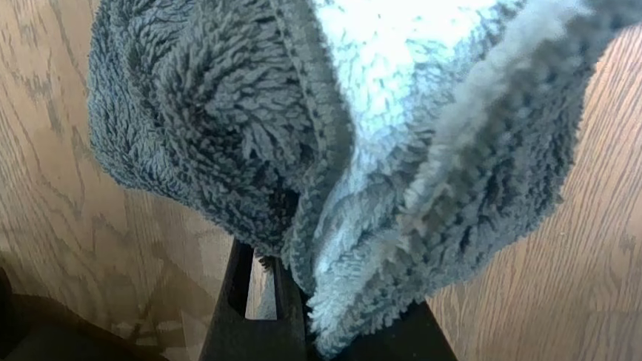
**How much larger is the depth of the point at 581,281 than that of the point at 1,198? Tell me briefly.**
123 millimetres behind.

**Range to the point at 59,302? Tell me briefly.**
Depth: 517 millimetres.

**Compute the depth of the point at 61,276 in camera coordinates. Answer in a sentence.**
It's about 504 millimetres away.

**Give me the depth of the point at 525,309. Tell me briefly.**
594 millimetres from the camera.

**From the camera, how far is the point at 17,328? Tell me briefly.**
Estimated at 514 millimetres.

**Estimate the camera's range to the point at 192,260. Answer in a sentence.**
It's 514 millimetres away.

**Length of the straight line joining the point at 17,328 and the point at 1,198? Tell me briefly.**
About 166 millimetres, straight-line.

